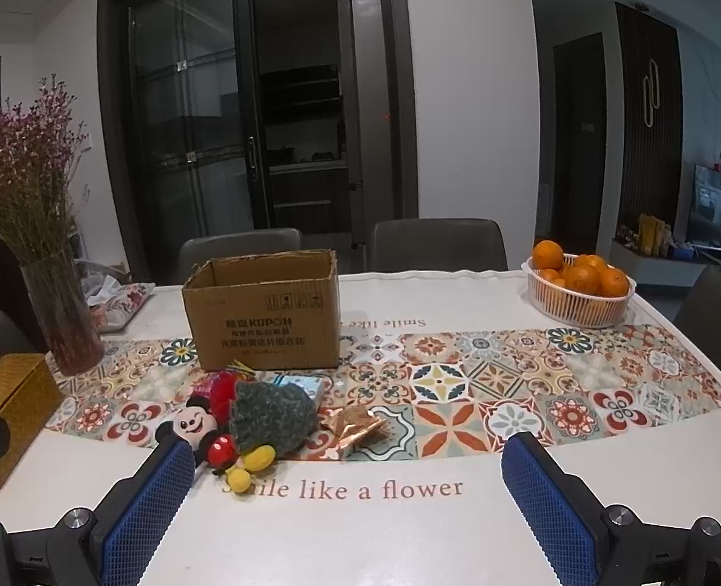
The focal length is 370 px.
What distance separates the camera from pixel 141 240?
1.845m

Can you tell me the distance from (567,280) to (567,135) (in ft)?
10.357

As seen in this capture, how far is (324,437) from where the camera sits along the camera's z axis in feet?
1.457

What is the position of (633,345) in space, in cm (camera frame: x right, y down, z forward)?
(53.0, 8.7, 57.8)

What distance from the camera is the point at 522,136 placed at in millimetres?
1505

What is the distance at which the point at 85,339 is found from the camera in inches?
23.26

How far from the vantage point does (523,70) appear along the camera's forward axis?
136.9 cm

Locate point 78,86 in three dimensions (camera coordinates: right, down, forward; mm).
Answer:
(-1483, -1167, 1352)

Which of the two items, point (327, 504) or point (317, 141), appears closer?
point (327, 504)

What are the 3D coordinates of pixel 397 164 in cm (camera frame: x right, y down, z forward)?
(17.4, -59.8, 167.0)

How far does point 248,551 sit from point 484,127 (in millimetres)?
1706

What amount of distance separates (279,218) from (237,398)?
11.222 ft

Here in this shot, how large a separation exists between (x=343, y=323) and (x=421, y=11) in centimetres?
145.2

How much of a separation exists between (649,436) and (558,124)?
3.666m

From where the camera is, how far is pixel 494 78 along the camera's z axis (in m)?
1.401

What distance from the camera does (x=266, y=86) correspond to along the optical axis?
3273 mm

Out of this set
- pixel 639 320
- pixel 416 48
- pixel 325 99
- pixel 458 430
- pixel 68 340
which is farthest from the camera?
pixel 325 99

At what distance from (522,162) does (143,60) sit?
196.4cm

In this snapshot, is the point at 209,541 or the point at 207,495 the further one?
the point at 207,495

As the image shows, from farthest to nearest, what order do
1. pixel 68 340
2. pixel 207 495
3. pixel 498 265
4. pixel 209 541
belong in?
1. pixel 498 265
2. pixel 68 340
3. pixel 207 495
4. pixel 209 541

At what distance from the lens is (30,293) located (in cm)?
49.8

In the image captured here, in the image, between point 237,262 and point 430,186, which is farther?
point 430,186

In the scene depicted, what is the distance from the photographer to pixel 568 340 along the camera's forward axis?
613mm
